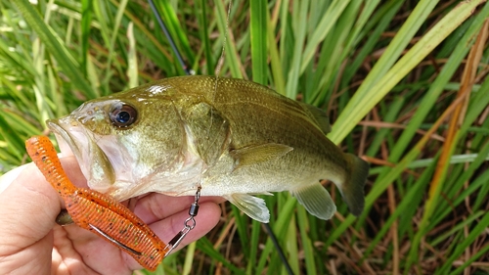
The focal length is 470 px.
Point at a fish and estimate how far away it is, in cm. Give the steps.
Pixel: (211, 146)
Opposite edges: (47, 122), (367, 166)
Apparent size = √((367 − 47)² + (166 − 122)²) = 323 px
Physical size ≈ 17.9 cm
Distance = focal length × physical size / apparent size = 470 × 17.9 / 323 = 26.0 cm
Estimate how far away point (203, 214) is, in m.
0.311
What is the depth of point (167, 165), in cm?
25.1
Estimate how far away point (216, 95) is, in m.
0.265
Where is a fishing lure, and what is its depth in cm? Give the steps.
Pixel: (100, 210)
Opposite edges: (25, 146), (160, 259)
Apparent size = √((160 − 25)² + (259 − 146)²) = 176 px
Physical size ≈ 8.8 cm
Distance = focal length × physical size / apparent size = 470 × 8.8 / 176 = 23.5 cm
